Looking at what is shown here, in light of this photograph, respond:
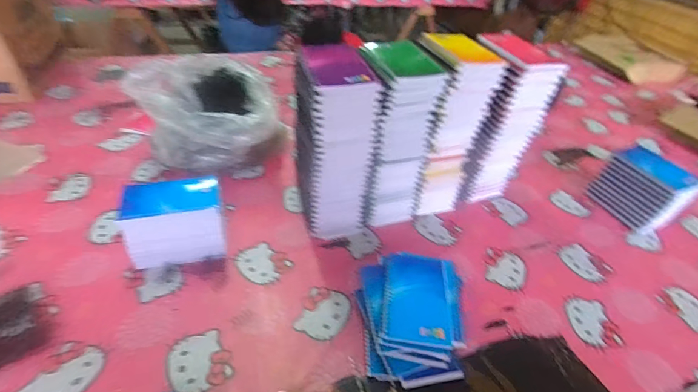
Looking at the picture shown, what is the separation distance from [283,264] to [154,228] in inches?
7.75

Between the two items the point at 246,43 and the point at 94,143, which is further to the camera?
the point at 246,43

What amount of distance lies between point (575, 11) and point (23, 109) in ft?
7.667

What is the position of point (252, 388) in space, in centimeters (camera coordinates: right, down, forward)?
(-11.8, 23.5, 44.6)

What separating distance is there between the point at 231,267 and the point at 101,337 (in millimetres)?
184

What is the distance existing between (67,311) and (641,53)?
2037mm

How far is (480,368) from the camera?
48.4 cm

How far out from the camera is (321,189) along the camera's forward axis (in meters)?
0.573

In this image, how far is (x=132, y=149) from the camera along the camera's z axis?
2.582 feet

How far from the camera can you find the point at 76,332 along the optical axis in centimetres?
47.8

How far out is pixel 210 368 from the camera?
45.8 cm

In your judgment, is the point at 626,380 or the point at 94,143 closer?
the point at 626,380

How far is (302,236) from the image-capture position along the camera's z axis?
2.080 feet

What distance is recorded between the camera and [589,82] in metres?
1.411

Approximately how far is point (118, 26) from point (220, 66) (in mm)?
1886

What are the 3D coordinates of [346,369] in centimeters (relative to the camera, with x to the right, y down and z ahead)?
(-0.3, 22.3, 46.9)

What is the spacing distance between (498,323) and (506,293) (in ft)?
0.209

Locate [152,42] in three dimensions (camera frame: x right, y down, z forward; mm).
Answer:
(-1204, -947, 2243)

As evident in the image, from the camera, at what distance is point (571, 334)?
1.782 feet

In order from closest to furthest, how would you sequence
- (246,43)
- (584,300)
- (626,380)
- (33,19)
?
(626,380), (584,300), (33,19), (246,43)

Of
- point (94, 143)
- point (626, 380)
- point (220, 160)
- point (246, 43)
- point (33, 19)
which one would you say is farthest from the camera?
point (246, 43)

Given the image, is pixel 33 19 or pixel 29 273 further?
pixel 33 19

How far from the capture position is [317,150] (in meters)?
0.512
